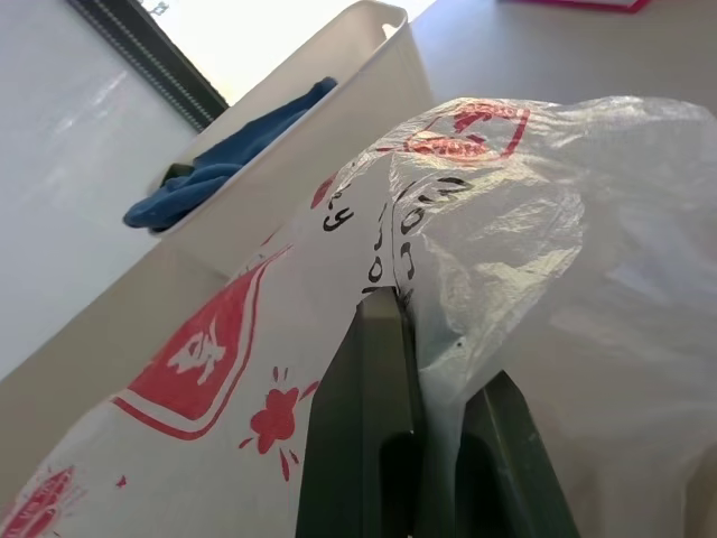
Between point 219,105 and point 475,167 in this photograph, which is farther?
point 219,105

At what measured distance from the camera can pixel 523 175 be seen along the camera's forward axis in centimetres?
9.8

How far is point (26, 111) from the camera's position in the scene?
0.594m

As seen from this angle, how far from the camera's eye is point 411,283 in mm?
81

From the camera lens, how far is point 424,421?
0.203 feet

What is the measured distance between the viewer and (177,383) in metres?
0.176

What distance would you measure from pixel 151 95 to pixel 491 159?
693 mm

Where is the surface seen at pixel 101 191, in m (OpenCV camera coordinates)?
(-0.395, -0.126, 0.676)

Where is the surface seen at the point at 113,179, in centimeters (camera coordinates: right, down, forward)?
(-37.8, -14.4, 67.9)

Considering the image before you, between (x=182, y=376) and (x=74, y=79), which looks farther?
(x=74, y=79)

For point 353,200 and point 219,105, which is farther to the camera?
point 219,105

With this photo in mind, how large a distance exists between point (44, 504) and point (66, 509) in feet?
0.063

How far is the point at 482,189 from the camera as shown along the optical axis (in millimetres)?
92

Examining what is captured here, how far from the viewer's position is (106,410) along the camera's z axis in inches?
7.73

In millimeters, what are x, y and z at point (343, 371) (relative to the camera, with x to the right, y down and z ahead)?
(-2, 15, 68)

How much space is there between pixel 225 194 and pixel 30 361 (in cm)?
45.7

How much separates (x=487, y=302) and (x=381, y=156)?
84 mm

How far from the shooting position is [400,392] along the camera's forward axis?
0.202ft

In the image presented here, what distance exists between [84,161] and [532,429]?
754 mm

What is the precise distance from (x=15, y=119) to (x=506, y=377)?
752mm

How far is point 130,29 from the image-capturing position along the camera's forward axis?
633mm

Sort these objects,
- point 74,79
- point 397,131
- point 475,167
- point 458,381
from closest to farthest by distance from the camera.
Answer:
point 458,381 < point 475,167 < point 397,131 < point 74,79

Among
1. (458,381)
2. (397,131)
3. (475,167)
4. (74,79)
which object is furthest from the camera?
(74,79)
